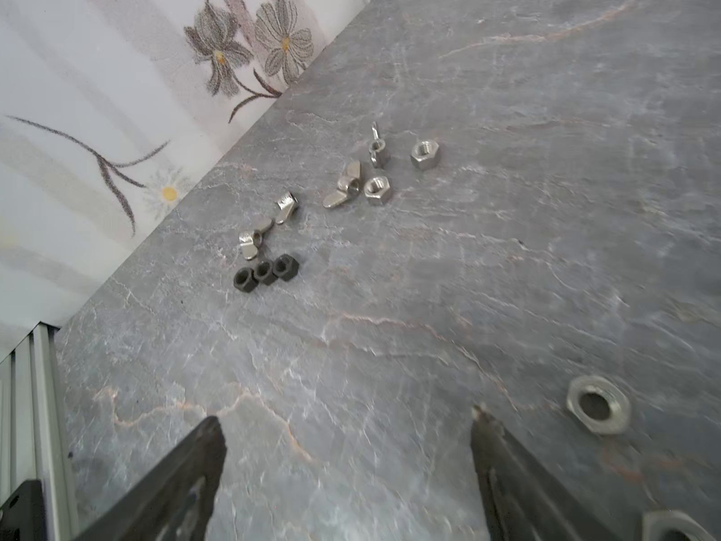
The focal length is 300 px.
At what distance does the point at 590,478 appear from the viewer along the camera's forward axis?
0.156 meters

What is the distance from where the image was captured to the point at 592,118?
9.65 inches

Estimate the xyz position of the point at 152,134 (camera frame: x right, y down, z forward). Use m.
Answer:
(-0.287, -0.176, 0.400)

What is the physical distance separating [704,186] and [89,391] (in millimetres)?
535

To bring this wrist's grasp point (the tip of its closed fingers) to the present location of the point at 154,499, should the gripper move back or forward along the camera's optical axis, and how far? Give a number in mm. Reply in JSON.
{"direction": "back", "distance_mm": 33}

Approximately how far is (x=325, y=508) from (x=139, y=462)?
6.87 inches

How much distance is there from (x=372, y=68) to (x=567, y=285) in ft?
1.127

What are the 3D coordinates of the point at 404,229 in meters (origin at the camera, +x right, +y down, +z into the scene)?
(0.037, -0.033, 0.261)

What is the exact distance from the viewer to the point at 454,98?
12.27 inches

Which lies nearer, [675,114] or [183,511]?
[183,511]

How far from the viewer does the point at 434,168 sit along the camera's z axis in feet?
0.918

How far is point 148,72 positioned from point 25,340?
37.7cm

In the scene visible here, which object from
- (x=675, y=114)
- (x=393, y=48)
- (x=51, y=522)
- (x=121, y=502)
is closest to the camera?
(x=121, y=502)

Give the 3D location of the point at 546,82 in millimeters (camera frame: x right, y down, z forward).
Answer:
(167, -160, 279)

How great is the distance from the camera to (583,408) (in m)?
0.167

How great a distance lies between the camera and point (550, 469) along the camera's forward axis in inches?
6.41

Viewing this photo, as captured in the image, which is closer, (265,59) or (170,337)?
(170,337)

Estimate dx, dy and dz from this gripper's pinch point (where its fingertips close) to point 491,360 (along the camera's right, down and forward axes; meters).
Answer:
(0.086, 0.004, 0.098)

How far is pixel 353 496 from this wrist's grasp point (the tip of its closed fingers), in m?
0.121

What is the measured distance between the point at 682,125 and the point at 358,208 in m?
0.238

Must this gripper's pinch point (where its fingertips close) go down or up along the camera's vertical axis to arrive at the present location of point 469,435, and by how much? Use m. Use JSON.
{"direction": "down", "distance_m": 0.041}

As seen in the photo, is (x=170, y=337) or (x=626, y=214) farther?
(x=170, y=337)

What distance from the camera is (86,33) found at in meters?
0.318

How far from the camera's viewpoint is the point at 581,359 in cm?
17.9

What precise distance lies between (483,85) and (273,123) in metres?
0.275

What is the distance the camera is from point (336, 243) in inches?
11.08

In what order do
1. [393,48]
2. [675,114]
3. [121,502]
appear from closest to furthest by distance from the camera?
[121,502]
[675,114]
[393,48]
